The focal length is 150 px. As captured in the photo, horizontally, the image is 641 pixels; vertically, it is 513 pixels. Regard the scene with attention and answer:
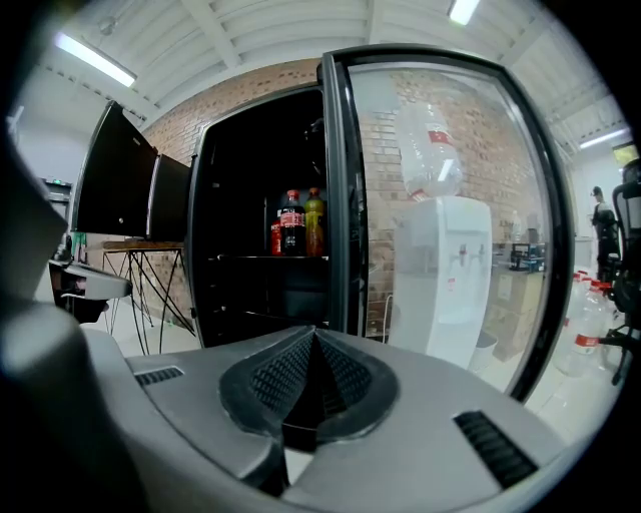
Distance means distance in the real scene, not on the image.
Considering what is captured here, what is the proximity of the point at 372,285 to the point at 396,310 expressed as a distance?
0.245 m

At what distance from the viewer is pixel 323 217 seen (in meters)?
0.463

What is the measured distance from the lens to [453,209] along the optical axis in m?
0.384

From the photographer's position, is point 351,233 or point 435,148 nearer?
point 351,233

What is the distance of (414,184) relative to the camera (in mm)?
551

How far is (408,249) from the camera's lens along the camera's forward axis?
584 millimetres

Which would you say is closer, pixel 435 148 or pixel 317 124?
pixel 317 124

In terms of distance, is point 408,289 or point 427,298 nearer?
point 427,298

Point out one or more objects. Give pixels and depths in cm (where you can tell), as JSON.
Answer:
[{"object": "yellow-green bottle", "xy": [314, 220], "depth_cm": 45.8}, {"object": "white water dispenser", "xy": [445, 271]}]

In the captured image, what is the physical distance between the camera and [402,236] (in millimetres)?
629

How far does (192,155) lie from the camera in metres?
0.284

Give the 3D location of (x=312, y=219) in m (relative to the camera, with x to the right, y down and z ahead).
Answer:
(-0.024, -0.102, 0.458)

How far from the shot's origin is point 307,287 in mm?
574

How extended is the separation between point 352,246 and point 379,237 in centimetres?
79.4

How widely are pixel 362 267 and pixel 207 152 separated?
462 mm

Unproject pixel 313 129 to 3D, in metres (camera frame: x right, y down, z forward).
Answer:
(-0.014, -0.266, 0.273)

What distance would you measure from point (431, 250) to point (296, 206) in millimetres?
445

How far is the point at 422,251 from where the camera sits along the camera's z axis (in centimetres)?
48.9
